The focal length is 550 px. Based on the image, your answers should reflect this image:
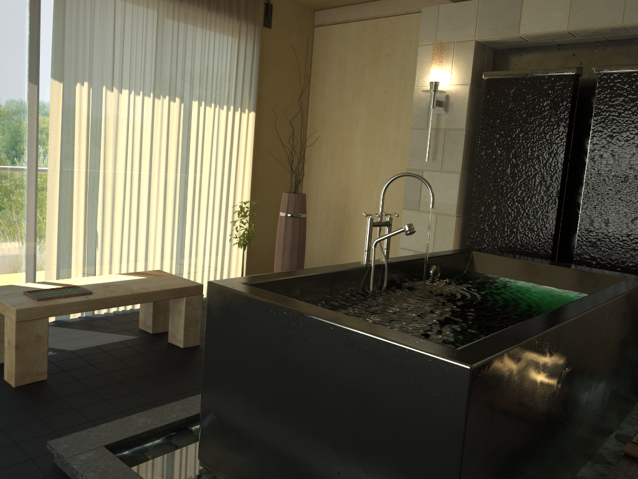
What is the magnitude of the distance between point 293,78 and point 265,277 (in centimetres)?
336

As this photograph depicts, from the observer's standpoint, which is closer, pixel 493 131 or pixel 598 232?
pixel 598 232

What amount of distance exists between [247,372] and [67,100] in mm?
2582

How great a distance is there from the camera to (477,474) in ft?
4.85

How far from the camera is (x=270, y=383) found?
6.06 ft

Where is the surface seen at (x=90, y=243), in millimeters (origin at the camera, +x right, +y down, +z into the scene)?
(-1604, 87, 3871)

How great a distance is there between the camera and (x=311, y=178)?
5.37 meters

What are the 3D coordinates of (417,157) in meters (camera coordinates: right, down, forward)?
(0.74, -0.56, 4.19)

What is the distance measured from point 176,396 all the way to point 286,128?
3.01m

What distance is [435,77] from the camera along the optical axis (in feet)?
12.8

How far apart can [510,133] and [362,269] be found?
69.4 inches

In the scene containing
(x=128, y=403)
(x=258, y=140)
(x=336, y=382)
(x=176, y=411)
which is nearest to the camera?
(x=336, y=382)

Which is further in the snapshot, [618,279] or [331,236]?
[331,236]

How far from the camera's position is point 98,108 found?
12.4 feet

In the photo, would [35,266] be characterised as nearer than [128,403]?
No

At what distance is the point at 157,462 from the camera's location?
216cm

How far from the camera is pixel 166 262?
14.2 feet

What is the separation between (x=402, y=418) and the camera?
1.50m

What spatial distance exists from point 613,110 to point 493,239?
3.57 feet

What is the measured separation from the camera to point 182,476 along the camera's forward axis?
2.08m

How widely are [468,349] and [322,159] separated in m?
3.92

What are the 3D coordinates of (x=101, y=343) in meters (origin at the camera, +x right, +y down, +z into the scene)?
(-1.35, 0.70, 3.45)

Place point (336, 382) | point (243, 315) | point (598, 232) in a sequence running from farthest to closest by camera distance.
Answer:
1. point (598, 232)
2. point (243, 315)
3. point (336, 382)
